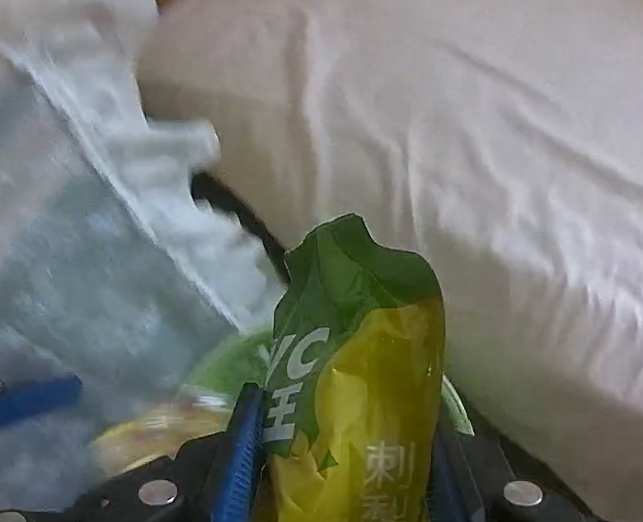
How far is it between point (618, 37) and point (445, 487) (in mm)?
643

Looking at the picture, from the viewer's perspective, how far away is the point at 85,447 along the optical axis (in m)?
0.40

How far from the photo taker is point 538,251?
42.8cm

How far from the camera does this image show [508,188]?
46.0 cm

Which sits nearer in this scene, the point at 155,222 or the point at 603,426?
the point at 155,222

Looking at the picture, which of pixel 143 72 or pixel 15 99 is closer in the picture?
pixel 15 99

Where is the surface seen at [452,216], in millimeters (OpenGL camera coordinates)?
(121, 41, -459)

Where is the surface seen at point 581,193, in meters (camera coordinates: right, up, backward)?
(0.252, 0.066, -0.446)

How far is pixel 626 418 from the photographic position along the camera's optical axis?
0.37 m

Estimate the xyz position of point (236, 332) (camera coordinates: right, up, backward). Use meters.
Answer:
(-0.076, -0.063, -0.443)

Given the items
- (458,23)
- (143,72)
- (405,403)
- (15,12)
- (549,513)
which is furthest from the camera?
(143,72)

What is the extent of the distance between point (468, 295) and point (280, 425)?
1.204 feet

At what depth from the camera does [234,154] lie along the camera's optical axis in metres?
0.56

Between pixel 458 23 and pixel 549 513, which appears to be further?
pixel 458 23

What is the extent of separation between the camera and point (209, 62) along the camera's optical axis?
59.8 centimetres

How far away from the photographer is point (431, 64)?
0.53m

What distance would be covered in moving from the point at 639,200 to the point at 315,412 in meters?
0.47

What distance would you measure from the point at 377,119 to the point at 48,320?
372mm

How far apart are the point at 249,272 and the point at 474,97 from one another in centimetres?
29.8

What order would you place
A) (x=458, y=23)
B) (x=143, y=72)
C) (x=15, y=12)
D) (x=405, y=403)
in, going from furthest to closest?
(x=143, y=72) → (x=458, y=23) → (x=15, y=12) → (x=405, y=403)

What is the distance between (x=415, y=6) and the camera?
572mm

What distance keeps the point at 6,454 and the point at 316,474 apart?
36.4cm

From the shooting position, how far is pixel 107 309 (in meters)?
0.34
